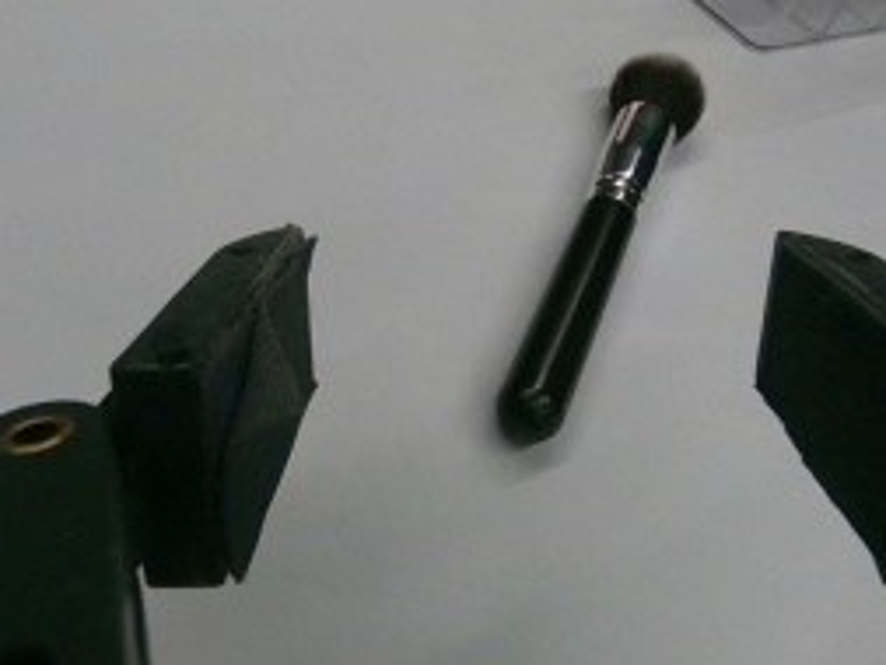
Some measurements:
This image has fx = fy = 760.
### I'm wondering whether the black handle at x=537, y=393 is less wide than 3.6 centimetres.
yes

